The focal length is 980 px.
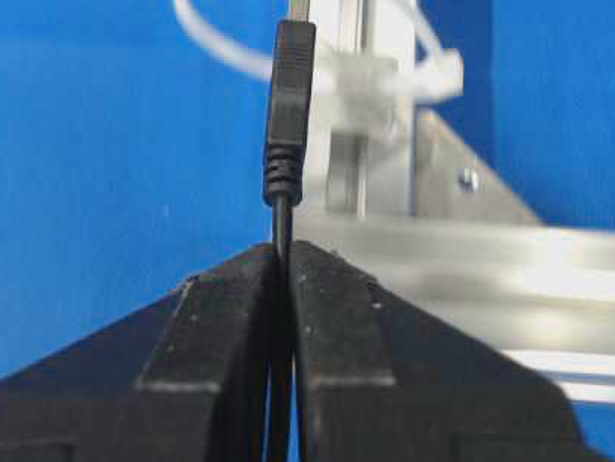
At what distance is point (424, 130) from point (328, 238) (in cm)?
3.8

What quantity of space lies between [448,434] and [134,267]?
0.564 feet

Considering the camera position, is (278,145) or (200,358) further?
(278,145)

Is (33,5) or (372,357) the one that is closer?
(372,357)

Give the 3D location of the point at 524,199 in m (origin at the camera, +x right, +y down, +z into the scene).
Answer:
(0.055, -0.008, 0.248)

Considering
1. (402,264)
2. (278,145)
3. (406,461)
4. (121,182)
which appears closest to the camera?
(406,461)

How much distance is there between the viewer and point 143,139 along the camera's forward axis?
254 millimetres

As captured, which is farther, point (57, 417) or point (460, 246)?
point (460, 246)

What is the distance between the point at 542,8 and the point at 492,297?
10.2 centimetres

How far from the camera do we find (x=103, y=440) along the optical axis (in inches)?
2.86

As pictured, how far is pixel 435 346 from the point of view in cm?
9.5

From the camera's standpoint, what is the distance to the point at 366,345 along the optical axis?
9.5 cm

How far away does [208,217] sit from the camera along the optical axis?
0.801 feet

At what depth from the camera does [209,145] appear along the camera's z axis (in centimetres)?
25.4

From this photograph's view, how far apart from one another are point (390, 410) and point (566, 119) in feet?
0.64

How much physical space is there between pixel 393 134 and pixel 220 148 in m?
0.05

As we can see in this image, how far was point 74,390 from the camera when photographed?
0.263 ft

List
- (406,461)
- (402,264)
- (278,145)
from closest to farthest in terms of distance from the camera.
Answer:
(406,461), (278,145), (402,264)

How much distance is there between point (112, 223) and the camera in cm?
24.4

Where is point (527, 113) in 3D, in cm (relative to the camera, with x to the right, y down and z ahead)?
(5.8, -3.1, 25.9)

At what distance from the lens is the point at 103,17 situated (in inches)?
10.70

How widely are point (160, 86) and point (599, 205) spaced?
0.12 meters

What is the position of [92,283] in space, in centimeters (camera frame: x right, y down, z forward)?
(-5.2, 1.3, 23.6)
